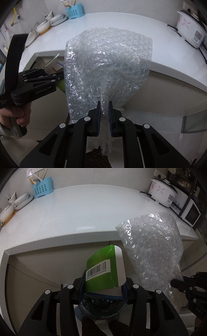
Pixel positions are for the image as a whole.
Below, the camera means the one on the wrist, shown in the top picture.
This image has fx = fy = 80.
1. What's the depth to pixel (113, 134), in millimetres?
~63 millimetres
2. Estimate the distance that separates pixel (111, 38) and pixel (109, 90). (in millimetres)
~85 millimetres
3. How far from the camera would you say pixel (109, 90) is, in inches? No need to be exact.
~5 inches
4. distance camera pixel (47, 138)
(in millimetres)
~42 millimetres
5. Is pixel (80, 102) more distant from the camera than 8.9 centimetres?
yes
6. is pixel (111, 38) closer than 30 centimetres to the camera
yes
